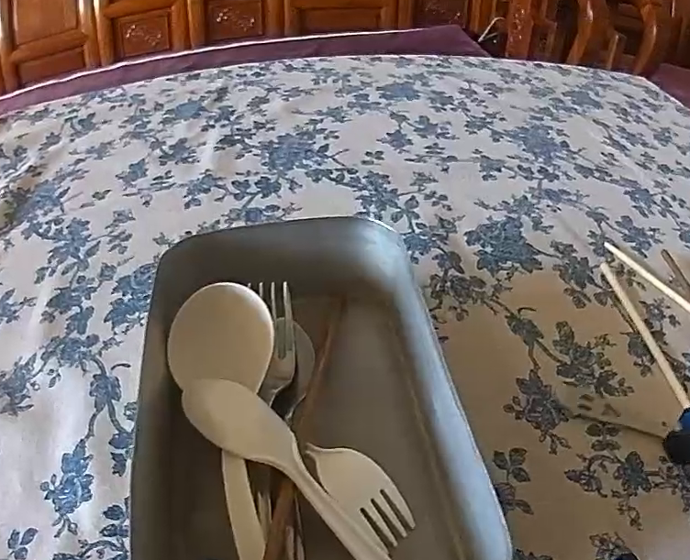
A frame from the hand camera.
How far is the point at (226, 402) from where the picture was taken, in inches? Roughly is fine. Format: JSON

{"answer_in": 9}

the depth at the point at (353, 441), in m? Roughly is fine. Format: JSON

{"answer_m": 0.25}

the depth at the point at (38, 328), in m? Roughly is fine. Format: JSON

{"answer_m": 0.32}

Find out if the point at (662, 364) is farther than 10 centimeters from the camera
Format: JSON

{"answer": true}

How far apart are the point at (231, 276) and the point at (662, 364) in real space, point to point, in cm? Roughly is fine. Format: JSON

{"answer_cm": 25}

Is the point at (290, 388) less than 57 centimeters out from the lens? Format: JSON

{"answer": true}

